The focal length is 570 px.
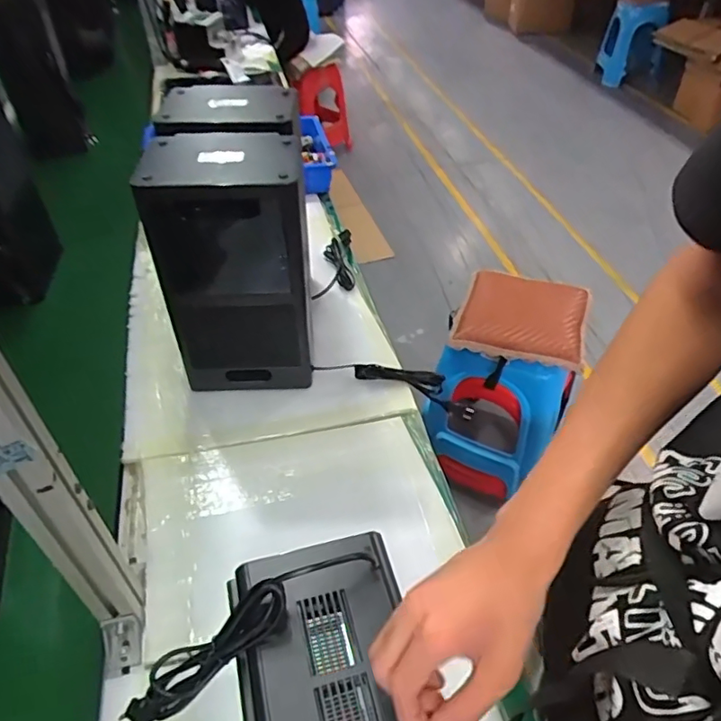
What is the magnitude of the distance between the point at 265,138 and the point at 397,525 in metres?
0.53

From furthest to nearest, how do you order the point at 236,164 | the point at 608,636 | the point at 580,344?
the point at 580,344 → the point at 236,164 → the point at 608,636

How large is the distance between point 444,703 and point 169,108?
32.10 inches

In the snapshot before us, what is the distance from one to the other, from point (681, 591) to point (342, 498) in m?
0.50

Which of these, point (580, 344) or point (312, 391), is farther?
point (580, 344)

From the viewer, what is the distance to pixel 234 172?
679 mm

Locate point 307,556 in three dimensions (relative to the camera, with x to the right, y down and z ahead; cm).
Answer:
(-4.6, 17.3, 50.6)

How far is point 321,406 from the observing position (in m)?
0.89

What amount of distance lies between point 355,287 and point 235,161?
0.42m

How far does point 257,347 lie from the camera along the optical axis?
0.85 meters

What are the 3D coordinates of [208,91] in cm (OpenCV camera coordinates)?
(-23.1, -40.8, 86.7)

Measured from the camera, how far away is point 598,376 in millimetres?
397

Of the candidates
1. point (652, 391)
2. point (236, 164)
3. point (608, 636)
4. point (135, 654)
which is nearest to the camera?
point (608, 636)

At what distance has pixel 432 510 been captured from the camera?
0.75 metres

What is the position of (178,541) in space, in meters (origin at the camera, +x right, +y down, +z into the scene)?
(-0.228, 0.227, 0.717)

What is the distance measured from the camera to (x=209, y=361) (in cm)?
85.9

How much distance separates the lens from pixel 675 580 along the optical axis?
1.060 ft

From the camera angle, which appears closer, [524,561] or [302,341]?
[524,561]

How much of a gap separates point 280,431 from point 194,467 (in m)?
0.13

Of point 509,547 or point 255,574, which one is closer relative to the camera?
point 509,547

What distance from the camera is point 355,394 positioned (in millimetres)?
906

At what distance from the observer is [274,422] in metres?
0.87

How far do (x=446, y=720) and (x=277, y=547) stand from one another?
397 mm
